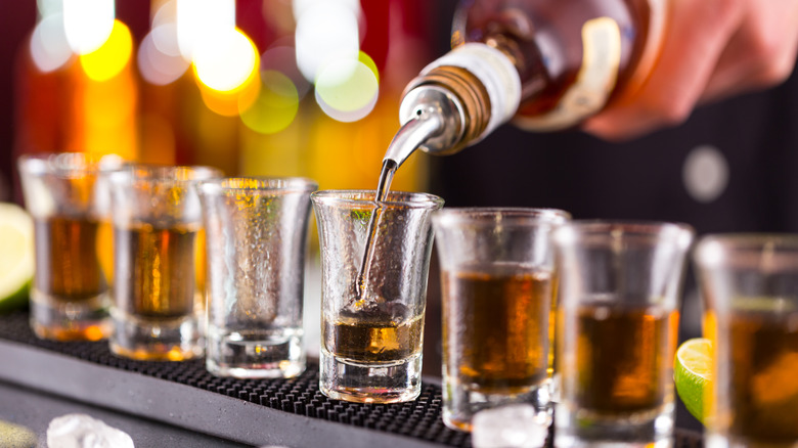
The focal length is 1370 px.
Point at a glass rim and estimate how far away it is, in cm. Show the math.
Position in the image: (369, 198)
Edges: (310, 196), (443, 202)
Apparent size = √((443 - 310)² + (202 - 196)²) = 133 px
Actual size ≈ 4.5 cm
Depth = focal length · actual size / apparent size = 1370 · 4.5 / 133 = 46.4 cm
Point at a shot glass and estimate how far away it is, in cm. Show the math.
Position in the image: (496, 309)
Edges: (470, 430), (500, 209)
Apparent size = √((500 - 470)² + (430 - 209)²) = 223 px
Actual size ≈ 7.0 cm
Depth = focal length · actual size / apparent size = 1370 · 7.0 / 223 = 43.0 cm
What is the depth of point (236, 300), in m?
0.500
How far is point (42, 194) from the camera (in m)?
0.589
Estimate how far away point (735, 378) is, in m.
0.384
